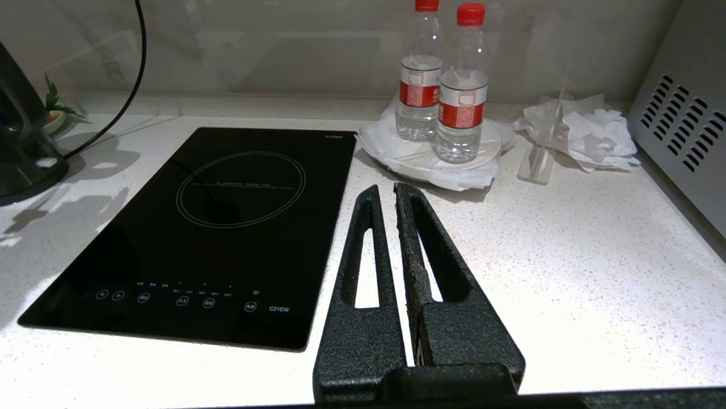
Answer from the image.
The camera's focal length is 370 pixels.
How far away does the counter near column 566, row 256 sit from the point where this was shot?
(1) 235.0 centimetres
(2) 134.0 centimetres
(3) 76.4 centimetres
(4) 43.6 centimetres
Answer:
(4) 43.6 centimetres
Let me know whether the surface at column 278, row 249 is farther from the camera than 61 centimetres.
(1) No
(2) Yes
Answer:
(1) No
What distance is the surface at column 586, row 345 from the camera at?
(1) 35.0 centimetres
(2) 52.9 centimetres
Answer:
(1) 35.0 centimetres
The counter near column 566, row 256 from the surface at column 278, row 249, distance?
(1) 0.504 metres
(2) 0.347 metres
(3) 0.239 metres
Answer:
(2) 0.347 metres
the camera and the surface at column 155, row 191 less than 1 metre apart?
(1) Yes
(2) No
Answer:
(1) Yes
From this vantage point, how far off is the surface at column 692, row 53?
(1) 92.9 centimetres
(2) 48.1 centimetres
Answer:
(2) 48.1 centimetres
